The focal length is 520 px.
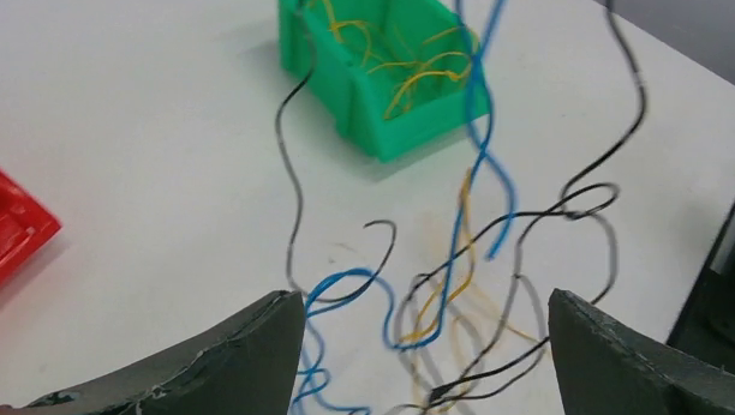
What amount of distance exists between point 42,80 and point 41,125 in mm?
49

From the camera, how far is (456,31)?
0.448m

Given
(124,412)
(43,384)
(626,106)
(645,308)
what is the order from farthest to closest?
(626,106) → (645,308) → (43,384) → (124,412)

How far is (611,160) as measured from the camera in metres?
0.482

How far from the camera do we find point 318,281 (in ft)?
1.231

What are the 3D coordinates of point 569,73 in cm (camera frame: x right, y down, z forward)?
(21.9, -14.5, 54.9)

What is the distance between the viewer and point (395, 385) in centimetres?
33.6

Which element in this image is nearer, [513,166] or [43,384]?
[43,384]

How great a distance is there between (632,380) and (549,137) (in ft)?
1.440

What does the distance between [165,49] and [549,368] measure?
0.422m

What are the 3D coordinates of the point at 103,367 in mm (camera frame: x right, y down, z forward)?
(-157, 97, 327)

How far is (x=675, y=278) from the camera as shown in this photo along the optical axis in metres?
0.409

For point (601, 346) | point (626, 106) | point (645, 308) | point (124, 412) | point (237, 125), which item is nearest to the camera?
point (124, 412)

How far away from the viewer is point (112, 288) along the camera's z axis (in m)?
0.356

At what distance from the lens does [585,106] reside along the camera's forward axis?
522 millimetres

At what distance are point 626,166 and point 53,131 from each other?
48.8cm

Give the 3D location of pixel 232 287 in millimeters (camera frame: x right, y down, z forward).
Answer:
(-91, 55, 366)

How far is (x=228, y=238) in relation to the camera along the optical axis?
388 mm

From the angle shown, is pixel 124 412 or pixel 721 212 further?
pixel 721 212

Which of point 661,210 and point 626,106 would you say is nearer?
point 661,210

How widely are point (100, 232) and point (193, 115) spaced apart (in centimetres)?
12.4

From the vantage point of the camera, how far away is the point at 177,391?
8.0 centimetres

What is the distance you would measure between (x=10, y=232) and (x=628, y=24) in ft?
2.146
